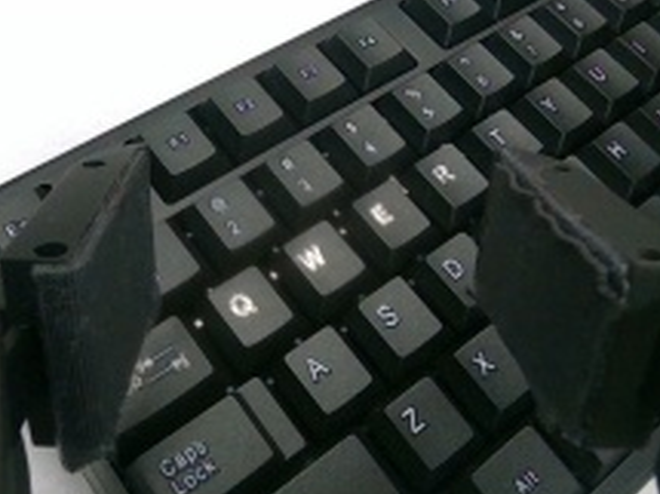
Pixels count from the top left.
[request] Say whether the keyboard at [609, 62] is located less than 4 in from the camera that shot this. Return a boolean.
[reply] False
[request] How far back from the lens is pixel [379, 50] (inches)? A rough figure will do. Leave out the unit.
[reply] 7
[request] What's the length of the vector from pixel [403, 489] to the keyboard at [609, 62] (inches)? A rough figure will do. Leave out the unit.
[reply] 5
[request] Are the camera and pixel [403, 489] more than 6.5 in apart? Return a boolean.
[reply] False
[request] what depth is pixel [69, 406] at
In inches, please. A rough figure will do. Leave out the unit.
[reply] 3
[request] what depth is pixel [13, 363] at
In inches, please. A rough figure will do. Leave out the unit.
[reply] 3
